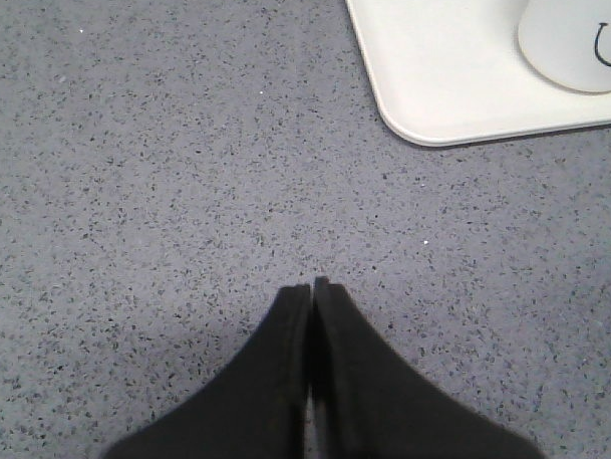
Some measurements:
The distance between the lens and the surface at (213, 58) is 32.9 cm.
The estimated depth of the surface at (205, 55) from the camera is 33.0 cm.
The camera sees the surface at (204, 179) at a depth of 29.0 cm.
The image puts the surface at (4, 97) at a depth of 30.7 cm.
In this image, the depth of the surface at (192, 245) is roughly 27.2 cm.
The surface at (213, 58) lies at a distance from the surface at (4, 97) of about 13.1 cm.
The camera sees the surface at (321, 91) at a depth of 32.2 cm.
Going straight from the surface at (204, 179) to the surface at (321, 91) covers 9.9 cm.
